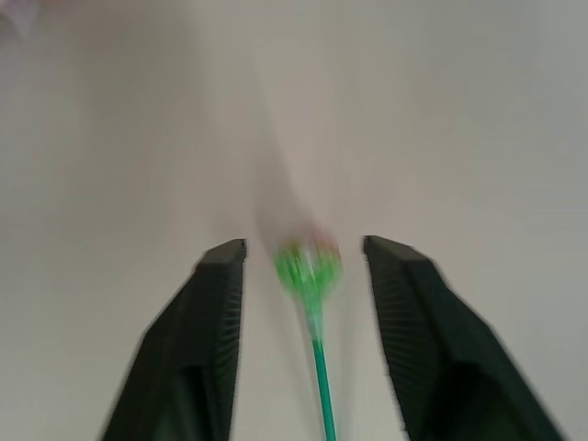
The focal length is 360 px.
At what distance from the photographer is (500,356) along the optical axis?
64mm

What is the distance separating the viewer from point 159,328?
0.216ft

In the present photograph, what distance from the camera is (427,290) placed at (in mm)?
67

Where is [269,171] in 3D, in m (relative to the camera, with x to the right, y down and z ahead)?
(-0.006, -0.017, 0.128)

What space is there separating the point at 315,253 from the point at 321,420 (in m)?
0.053

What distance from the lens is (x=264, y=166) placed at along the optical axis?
128 mm

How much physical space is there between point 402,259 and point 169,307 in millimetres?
48

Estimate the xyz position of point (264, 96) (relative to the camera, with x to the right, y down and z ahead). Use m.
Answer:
(-0.008, -0.044, 0.130)

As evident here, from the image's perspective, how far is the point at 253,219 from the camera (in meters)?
0.125

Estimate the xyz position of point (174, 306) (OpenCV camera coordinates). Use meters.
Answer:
(-0.021, 0.017, 0.067)

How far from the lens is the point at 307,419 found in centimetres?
11.1

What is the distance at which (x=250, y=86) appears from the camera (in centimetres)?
13.0

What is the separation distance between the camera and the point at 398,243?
3.64 inches

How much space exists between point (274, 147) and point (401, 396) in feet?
0.291

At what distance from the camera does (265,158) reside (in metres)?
0.129
